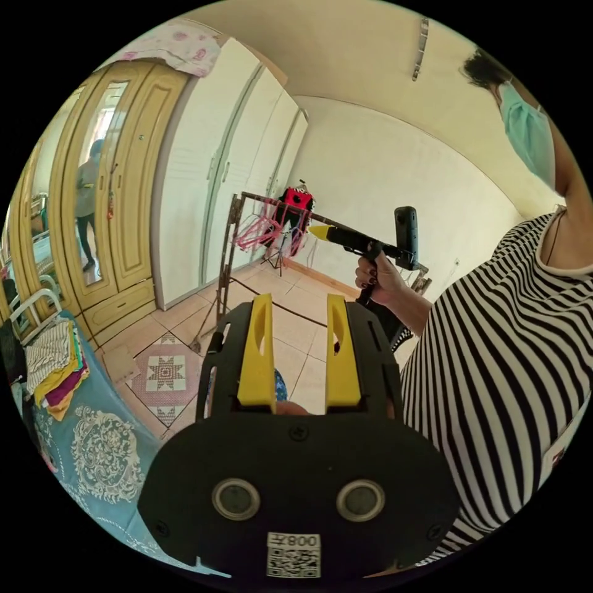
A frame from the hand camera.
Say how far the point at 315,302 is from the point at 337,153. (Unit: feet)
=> 9.6 feet
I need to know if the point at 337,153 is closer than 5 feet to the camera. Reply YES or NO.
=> NO
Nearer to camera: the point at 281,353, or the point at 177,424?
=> The point at 177,424
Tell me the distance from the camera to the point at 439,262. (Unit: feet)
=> 9.7 feet
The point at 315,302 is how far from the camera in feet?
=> 10.2 feet
